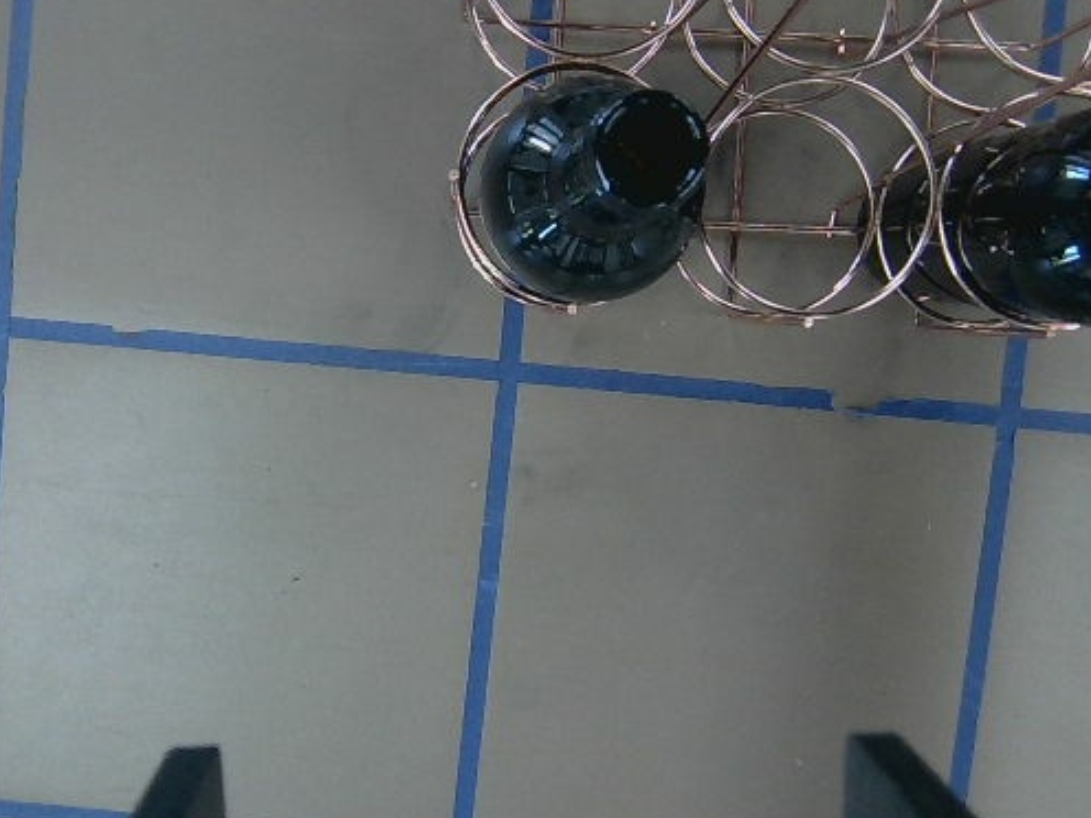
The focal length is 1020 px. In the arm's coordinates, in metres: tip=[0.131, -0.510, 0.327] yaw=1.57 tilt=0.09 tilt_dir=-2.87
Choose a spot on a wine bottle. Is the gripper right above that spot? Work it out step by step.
Wine bottle: at (594, 168)
Where the gripper would land: (496, 504)
Offset right in the picture ~ 0.020 m
Offset up in the picture ~ 0.107 m
Picture right, in the arm's axes = (cos(yaw), sin(yaw)) = (cos(1.57), sin(1.57)) = (0.001, 1.000)
Picture up, in the arm's axes = (-sin(yaw), cos(yaw)) = (-1.000, 0.001)
Move = offset right * picture right + offset up * picture up = 0.020 * (0.001, 1.000) + 0.107 * (-1.000, 0.001) = (-0.107, 0.020) m
Goal = tip + move = (0.131, -0.510) + (-0.107, 0.020) = (0.024, -0.490) m
Distance to move = sqrt((-0.107)**2 + 0.020**2) = 0.109 m
Lined up (within 0.02 m)? 0.109 >= 0.02, so no
